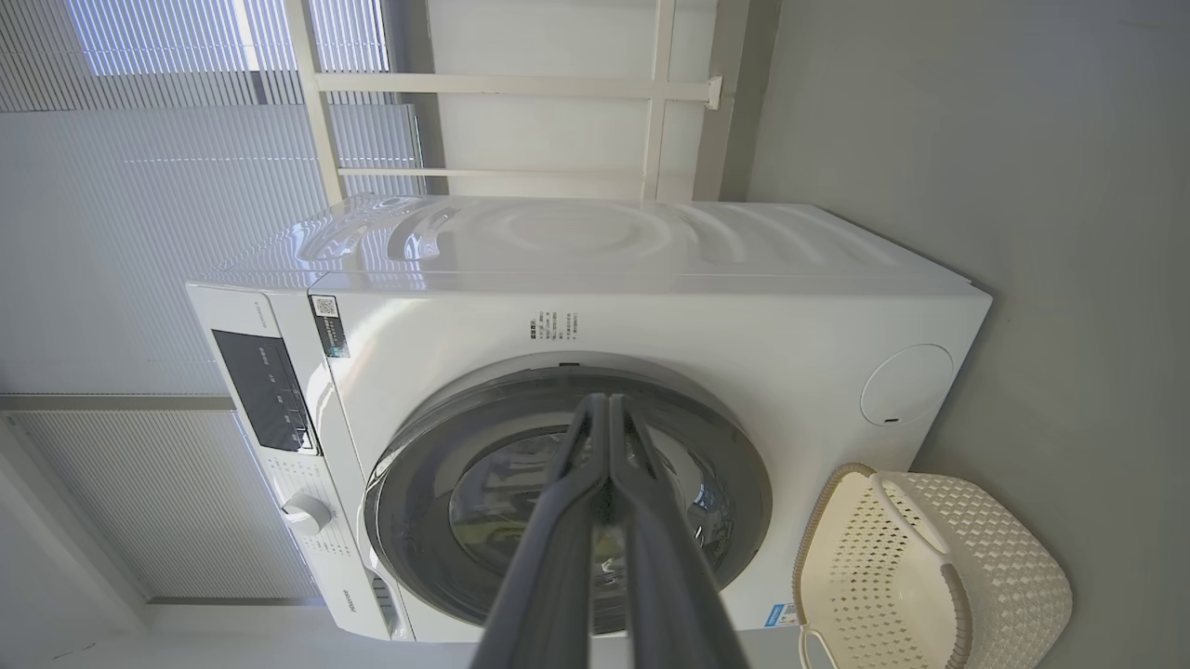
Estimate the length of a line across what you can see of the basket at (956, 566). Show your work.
Actual size: about 27.4 cm
Edge pixels: (796, 566), (1058, 566)
Size in pixels = 1058 - 796 = 262 px
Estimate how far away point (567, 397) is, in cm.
40.8
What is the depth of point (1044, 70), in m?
0.388
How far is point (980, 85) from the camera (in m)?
0.459
